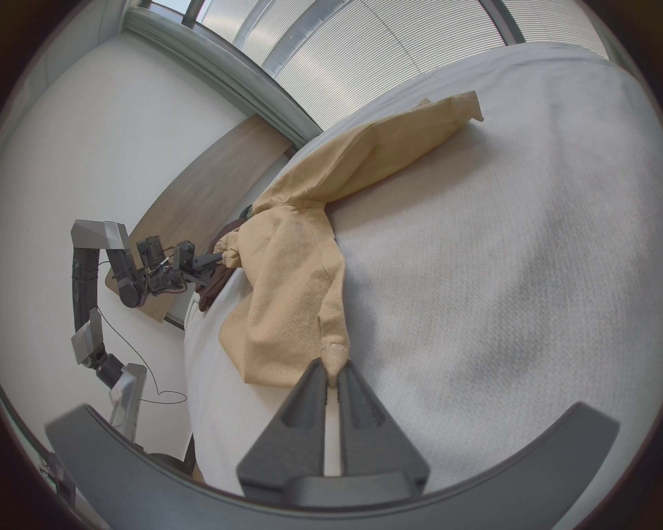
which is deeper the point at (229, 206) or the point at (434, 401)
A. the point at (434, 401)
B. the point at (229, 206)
B. the point at (229, 206)
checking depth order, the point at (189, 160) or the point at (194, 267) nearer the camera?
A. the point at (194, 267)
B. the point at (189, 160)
A. the point at (194, 267)
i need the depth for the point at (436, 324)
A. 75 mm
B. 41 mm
A. 75 mm
